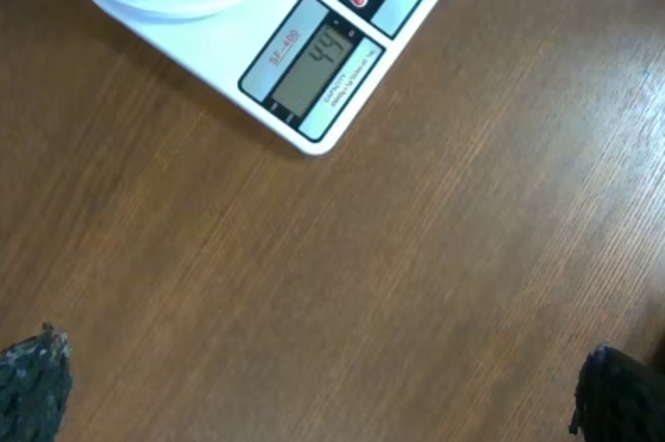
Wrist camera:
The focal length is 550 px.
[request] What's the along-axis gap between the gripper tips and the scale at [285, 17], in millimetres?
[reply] 241 millimetres
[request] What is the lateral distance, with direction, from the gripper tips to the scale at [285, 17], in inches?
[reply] left 1.0 inches
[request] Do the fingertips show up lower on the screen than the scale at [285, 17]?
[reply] yes
